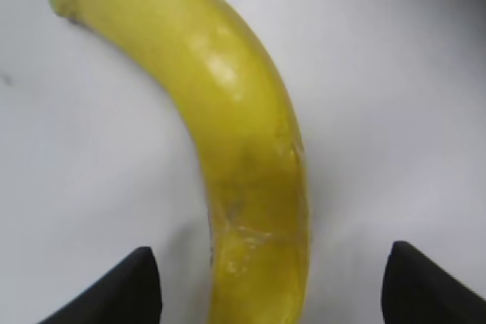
How far should the hand move laterally to line up with the banana at pixel (252, 199)? Measure in cm. Number only. Positive means left.
0.6

